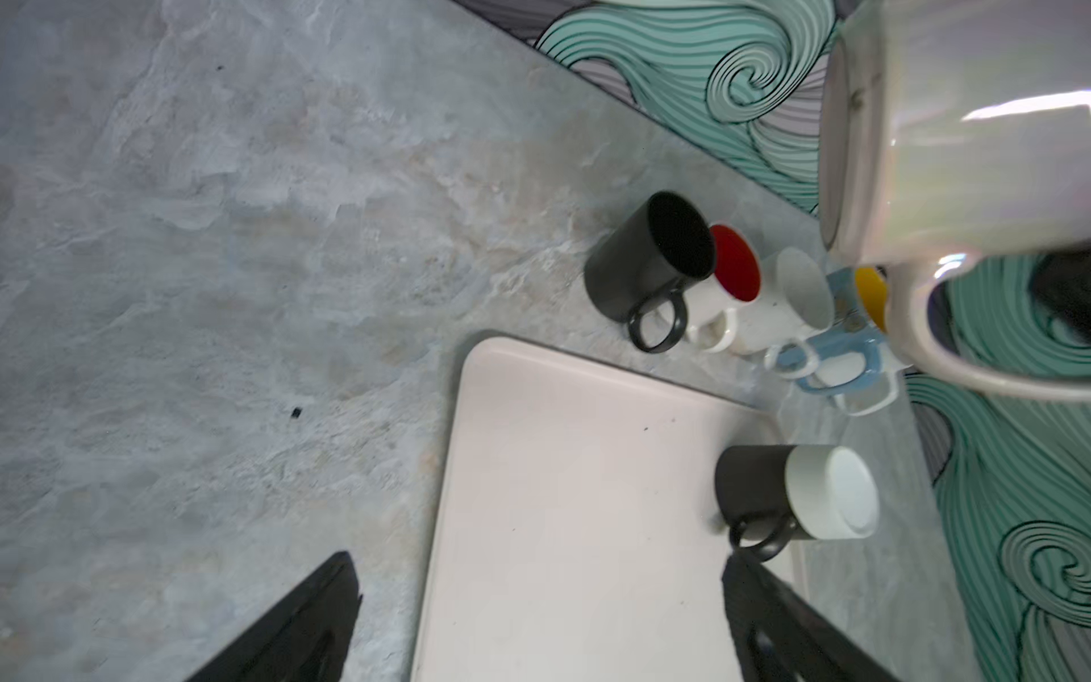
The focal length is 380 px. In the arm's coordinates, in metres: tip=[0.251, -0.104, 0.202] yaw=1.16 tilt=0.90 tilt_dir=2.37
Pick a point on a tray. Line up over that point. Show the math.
Tray: pixel (561, 472)
Going straight down, the gripper lands at: (417, 529)
Gap right in the picture: about 0.113 m
Gap up in the picture: about 0.037 m
Picture right, in the arm's axes = (cos(yaw), sin(yaw)) = (cos(1.16), sin(1.16)) = (0.399, 0.917)
Picture up, in the arm's axes = (-sin(yaw), cos(yaw)) = (-0.917, 0.399)
Move = gap right * picture right + gap up * picture up = 0.113 * (0.399, 0.917) + 0.037 * (-0.917, 0.399) = (0.011, 0.118) m
Target = tip + move = (0.251, -0.104) + (0.011, 0.118) = (0.262, 0.014) m
Distance to move = sqrt(0.011^2 + 0.118^2) = 0.119 m
Lined up before the move (within 0.02 m)? 0.119 >= 0.02, so no
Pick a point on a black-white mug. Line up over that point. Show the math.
Black-white mug: pixel (797, 502)
Going straight down, the gripper lands at: (417, 529)
Gap right in the picture: about 0.293 m
Gap up in the picture: about 0.013 m
Picture right, in the arm's axes = (cos(yaw), sin(yaw)) = (cos(1.16), sin(1.16)) = (0.399, 0.917)
Picture up, in the arm's axes = (-sin(yaw), cos(yaw)) = (-0.917, 0.399)
Move = gap right * picture right + gap up * picture up = 0.293 * (0.399, 0.917) + 0.013 * (-0.917, 0.399) = (0.105, 0.274) m
Target = tip + move = (0.251, -0.104) + (0.105, 0.274) = (0.356, 0.170) m
Distance to move = sqrt(0.105^2 + 0.274^2) = 0.293 m
Lined up before the move (within 0.02 m)? 0.293 >= 0.02, so no
